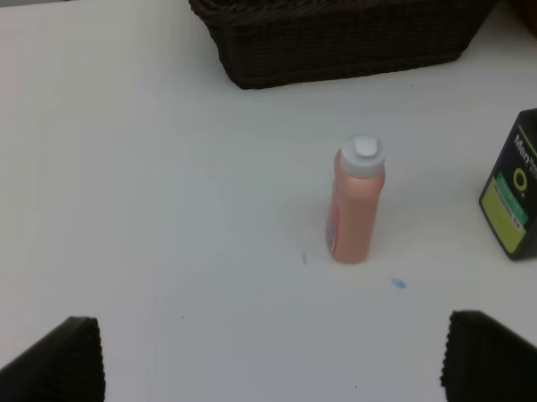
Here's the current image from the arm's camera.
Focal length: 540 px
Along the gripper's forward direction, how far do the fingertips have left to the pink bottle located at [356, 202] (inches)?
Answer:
8.9 in
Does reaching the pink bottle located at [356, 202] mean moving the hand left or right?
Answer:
Right
